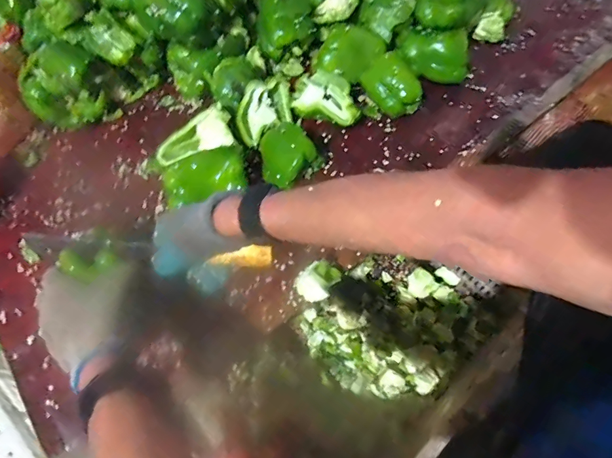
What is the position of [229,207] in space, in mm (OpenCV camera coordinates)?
(-68, -19, 363)

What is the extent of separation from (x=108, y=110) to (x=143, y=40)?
0.118 metres

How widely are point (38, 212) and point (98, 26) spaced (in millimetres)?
281

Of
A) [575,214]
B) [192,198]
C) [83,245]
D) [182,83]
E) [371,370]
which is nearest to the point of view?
[575,214]

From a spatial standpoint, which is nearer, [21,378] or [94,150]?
[21,378]

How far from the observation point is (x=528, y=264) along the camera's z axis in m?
0.247

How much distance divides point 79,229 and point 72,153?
136mm

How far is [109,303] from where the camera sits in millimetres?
399

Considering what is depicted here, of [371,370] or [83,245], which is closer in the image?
[83,245]

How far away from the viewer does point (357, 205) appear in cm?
30.3

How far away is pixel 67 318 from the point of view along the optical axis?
0.387m

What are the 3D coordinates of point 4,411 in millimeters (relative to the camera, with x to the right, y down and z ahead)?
(-394, 239, 533)

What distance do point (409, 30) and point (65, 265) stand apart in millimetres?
554

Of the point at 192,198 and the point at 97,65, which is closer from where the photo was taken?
the point at 192,198

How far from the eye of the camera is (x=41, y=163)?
0.607 metres

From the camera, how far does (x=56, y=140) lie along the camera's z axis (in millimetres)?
626

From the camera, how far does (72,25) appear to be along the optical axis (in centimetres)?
61.0

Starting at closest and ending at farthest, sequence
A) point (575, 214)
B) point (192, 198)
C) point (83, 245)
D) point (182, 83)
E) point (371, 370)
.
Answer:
1. point (575, 214)
2. point (83, 245)
3. point (192, 198)
4. point (182, 83)
5. point (371, 370)

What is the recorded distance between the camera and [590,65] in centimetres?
69.5

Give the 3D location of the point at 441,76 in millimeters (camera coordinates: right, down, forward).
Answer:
(202, -226, 606)

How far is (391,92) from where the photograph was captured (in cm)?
57.6

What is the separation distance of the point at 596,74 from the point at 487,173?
1.997ft

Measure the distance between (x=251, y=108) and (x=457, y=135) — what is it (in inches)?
11.96
